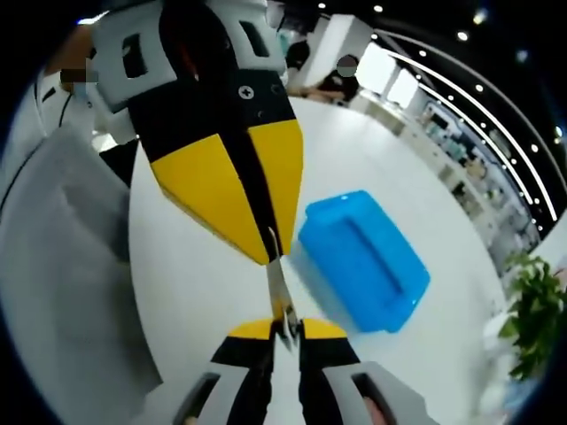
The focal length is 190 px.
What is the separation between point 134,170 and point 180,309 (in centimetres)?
24.6

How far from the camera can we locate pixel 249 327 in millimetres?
86

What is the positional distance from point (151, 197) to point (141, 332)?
0.588 feet

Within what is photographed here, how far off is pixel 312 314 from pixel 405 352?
0.161 metres

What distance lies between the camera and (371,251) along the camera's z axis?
10.41 inches

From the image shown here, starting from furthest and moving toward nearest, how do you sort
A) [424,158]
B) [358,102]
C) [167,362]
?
1. [358,102]
2. [424,158]
3. [167,362]

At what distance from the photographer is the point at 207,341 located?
14.4 centimetres

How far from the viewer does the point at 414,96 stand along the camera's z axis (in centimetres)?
357.9

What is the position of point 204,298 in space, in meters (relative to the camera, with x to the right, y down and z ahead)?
(-0.082, 0.073, 0.168)

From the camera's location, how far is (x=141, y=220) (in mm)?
192

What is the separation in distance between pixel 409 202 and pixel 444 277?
0.215m

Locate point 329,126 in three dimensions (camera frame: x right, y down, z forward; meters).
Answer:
(0.145, -0.333, 0.549)

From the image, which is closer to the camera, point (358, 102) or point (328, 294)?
point (328, 294)

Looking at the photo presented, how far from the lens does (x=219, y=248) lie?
20.6cm

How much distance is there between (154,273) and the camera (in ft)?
0.537

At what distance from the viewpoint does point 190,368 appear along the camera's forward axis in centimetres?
12.1

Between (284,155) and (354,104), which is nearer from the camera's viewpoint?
(284,155)

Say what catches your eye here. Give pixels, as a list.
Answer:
- tweezers (276, 287)
